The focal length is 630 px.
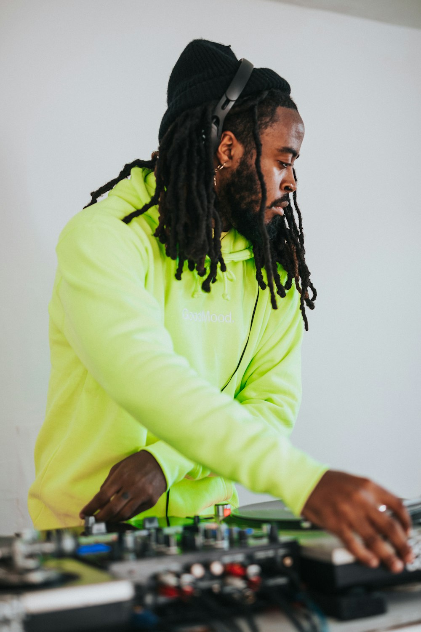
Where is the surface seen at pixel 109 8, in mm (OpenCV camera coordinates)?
(-303, -923, 1907)

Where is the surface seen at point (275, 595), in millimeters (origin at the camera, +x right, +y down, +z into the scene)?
(67, 291, 659)

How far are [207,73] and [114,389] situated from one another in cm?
72

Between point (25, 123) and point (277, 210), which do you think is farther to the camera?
point (25, 123)

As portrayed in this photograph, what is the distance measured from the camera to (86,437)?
119 centimetres

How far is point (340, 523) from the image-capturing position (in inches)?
26.9

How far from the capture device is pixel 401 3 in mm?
2211

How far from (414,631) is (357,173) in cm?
182

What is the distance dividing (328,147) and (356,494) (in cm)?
172

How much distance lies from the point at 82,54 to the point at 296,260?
37.1 inches

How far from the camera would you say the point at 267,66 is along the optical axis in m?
2.14

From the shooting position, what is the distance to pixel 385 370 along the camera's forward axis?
225 cm

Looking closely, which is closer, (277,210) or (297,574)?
(297,574)

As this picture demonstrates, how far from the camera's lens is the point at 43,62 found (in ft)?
5.91

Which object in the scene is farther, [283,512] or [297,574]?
[283,512]

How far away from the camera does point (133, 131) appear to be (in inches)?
75.2

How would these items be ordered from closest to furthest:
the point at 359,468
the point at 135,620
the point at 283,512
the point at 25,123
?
the point at 135,620, the point at 283,512, the point at 25,123, the point at 359,468

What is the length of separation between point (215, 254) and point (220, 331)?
17cm

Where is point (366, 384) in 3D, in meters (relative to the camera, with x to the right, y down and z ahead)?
(0.55, 0.24, 2.21)

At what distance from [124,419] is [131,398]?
1.01 ft

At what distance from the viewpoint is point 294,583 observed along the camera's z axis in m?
0.69

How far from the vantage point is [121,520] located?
104 cm

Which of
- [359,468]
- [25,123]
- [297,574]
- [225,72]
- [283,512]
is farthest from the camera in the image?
[359,468]
